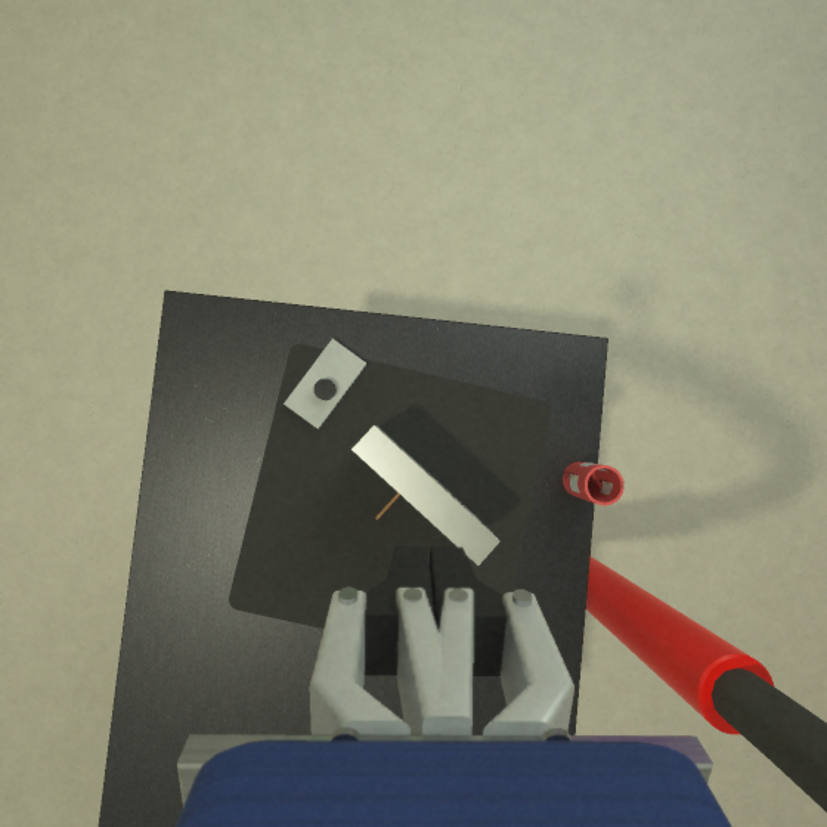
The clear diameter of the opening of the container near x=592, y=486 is 3.5cm.
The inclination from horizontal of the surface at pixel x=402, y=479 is 0 degrees.
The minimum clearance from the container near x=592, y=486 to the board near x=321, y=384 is 26.3cm.
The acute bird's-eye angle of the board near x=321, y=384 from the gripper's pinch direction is 55 degrees.
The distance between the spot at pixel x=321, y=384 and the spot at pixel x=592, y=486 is 33.5cm.
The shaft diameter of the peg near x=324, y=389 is 2.4cm.
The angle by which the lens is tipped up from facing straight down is 3 degrees.
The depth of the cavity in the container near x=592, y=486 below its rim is 6.5cm.
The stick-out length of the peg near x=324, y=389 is 1.0cm.
